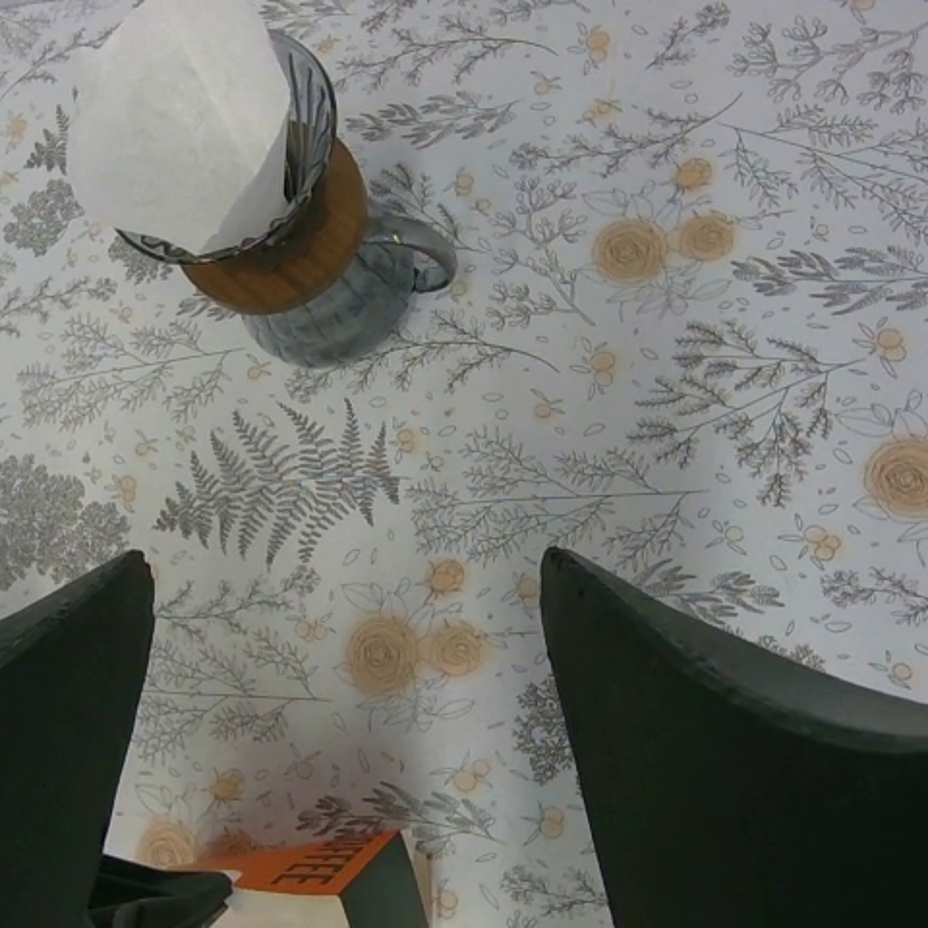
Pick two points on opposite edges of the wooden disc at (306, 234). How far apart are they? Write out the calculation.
Real span ≈ 8.7 cm
Opposite edges: (223, 304), (364, 187)
Apparent span = √((364 - 223)² + (304 - 187)²) = 183 px
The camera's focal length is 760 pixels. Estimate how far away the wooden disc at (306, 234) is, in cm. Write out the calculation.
Distance = focal length × real span / apparent span = 760 × 8.7 / 183 = 36.1 cm
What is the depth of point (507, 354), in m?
0.43
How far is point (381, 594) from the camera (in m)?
0.43
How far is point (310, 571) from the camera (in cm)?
44.2
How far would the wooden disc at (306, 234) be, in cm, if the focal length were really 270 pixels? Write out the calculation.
Distance = focal length × real span / apparent span = 270 × 8.7 / 183 = 12.8 cm
